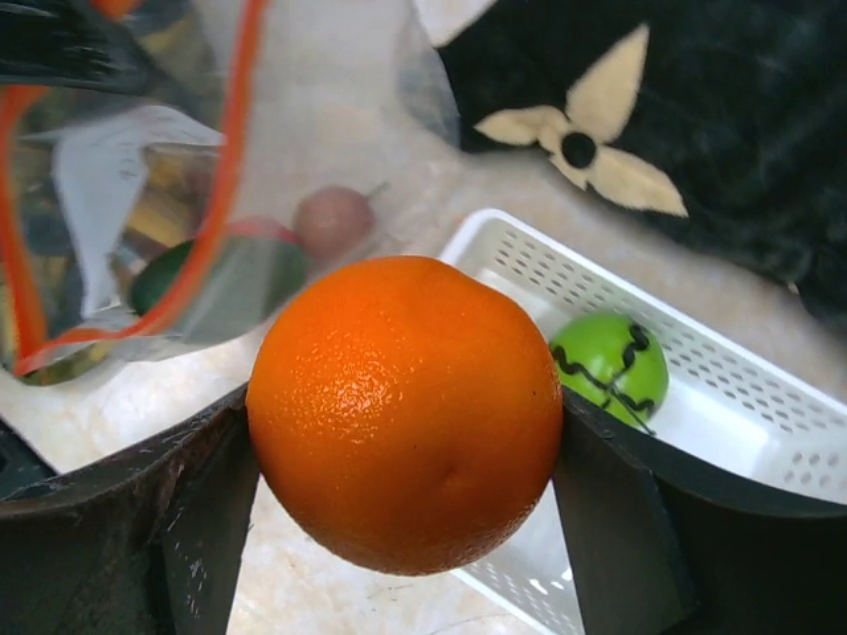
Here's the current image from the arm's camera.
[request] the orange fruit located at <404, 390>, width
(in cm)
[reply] approximately 7.0 centimeters
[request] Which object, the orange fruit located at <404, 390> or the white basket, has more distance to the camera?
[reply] the white basket
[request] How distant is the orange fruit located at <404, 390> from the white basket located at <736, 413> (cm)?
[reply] approximately 38.3 centimeters
